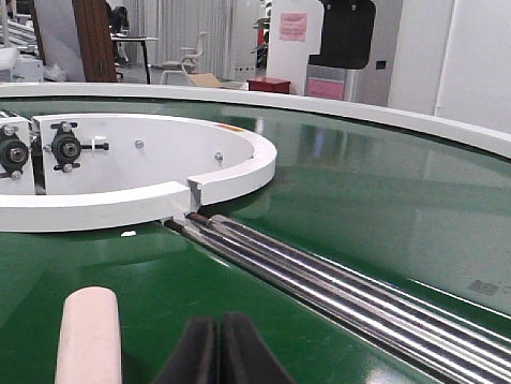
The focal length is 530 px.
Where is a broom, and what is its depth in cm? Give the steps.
Position in the image: (88, 368)
Edge pixels: (55, 381), (122, 381)
Apparent size = 122 - 55 = 67 px
True size ≈ 3.9 cm
Distance = focal length * true size / apparent size = 530 * 3.9 / 67 = 30.9 cm
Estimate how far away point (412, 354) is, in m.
0.429
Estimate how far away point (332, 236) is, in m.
0.668
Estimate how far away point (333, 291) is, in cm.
52.7
